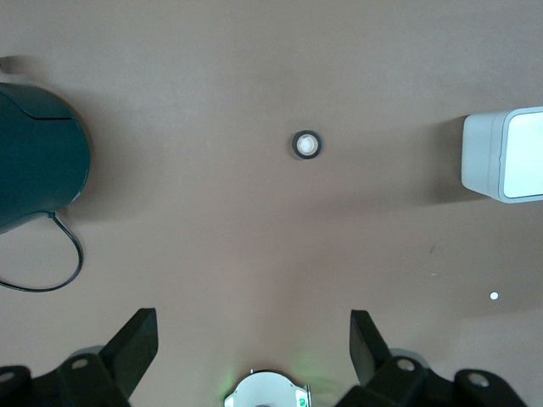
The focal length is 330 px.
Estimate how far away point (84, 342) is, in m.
0.713
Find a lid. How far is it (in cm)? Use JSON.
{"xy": [523, 140], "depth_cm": 50.6}
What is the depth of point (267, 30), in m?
0.565
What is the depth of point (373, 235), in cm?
66.6
